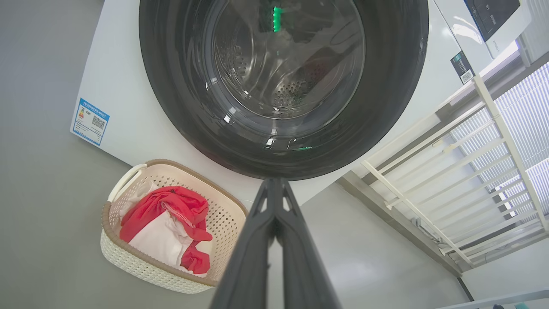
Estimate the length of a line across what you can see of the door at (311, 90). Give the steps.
Actual size ≈ 47.3 cm
Opposite edges: (153, 90), (414, 90)
Size in pixels = 414 - 153 = 261 px
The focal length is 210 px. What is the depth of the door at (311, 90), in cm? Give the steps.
Depth = focal length · actual size / size in pixels = 210 · 47.3 / 261 = 38.1 cm
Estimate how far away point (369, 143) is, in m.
0.423
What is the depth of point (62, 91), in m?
0.559
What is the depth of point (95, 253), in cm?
38.7
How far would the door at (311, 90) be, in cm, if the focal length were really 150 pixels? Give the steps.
Depth = focal length · actual size / size in pixels = 150 · 47.3 / 261 = 27.2 cm
